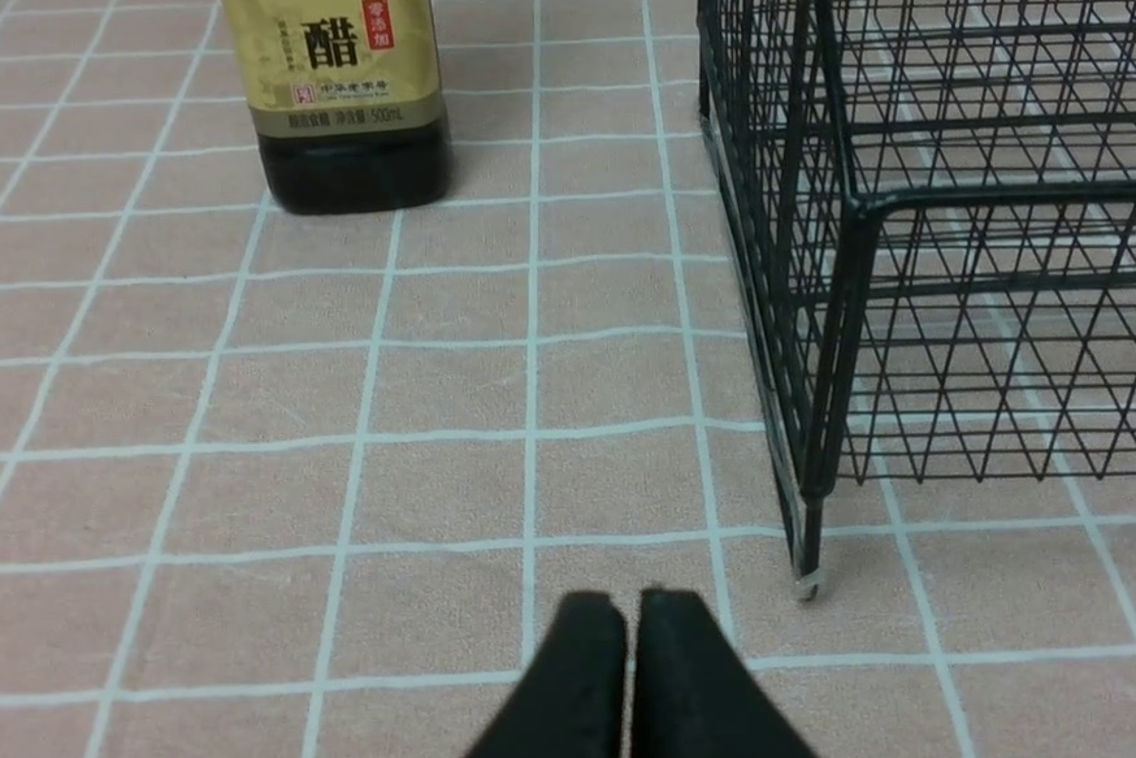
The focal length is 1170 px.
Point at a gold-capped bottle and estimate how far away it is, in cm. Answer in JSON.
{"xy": [339, 70], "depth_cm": 35.6}
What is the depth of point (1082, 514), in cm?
28.5
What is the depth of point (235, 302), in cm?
35.3
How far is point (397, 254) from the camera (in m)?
0.372
